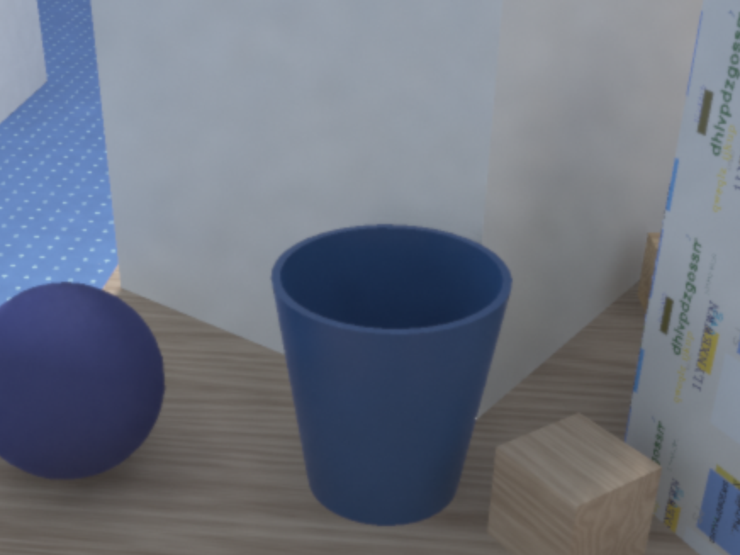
Quick one: the surface at 564,440 or the surface at 207,56, which is farther out from the camera? Tell me briefly. Answer: The surface at 207,56, by depth.
depth from camera for the ball near 65,381
(in millimetres) Answer in a sentence. Answer: It's 366 mm away.
What's the depth of the cup near 387,384 in this frame? (in millimetres) Tell me briefly. Answer: Estimated at 352 mm.
Please tell me the depth of the surface at 679,482 as seen from the camera. (in millimetres) Answer in a sentence. Answer: That's 384 mm.
the depth at the surface at 70,285? (in millimetres) Tell me briefly. Answer: Approximately 393 mm.
How do the surface at 477,460 and the cube near 572,501 compare, which is closer to the camera? Answer in a sentence. Answer: The cube near 572,501 is in front.
